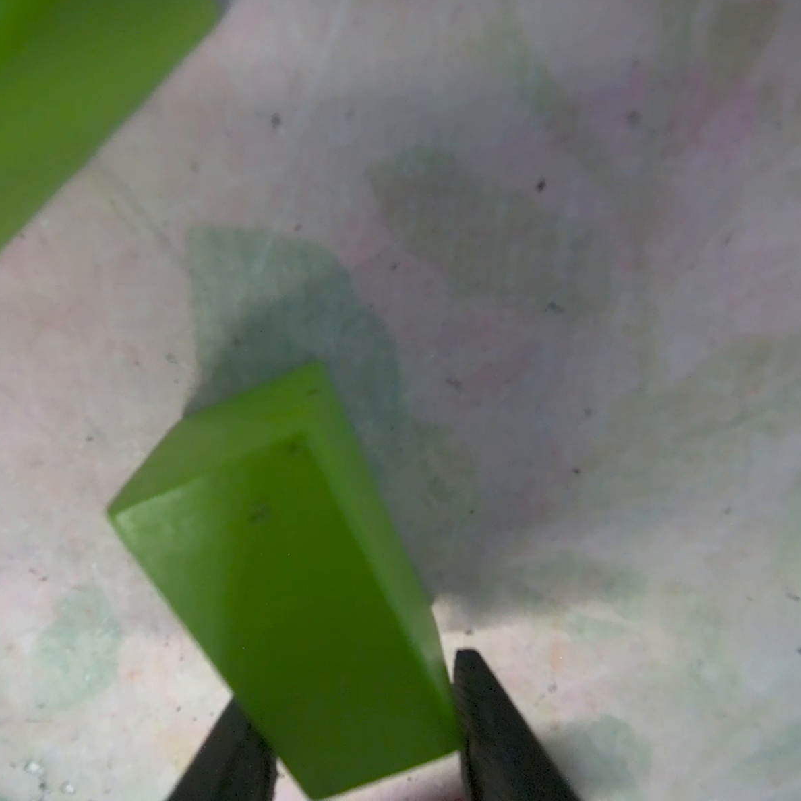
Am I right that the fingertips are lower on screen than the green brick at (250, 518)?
Yes
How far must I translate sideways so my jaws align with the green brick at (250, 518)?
Left 14 mm
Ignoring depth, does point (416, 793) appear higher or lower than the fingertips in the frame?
Lower
